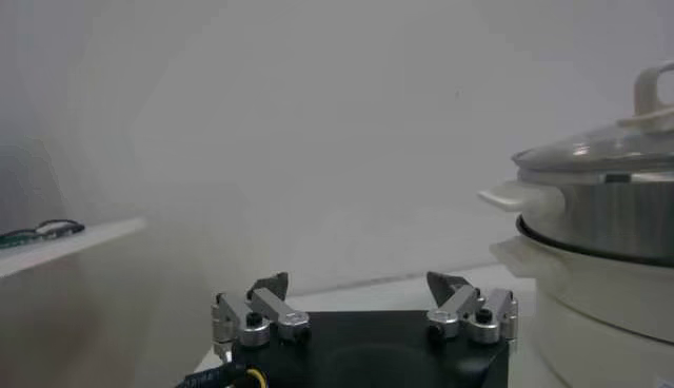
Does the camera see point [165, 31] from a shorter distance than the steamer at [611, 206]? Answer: Nope
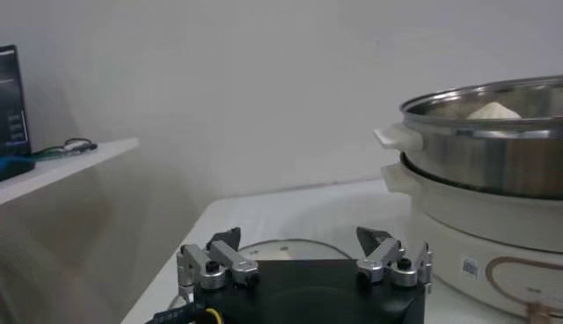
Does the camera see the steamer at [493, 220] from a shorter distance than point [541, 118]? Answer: Nope
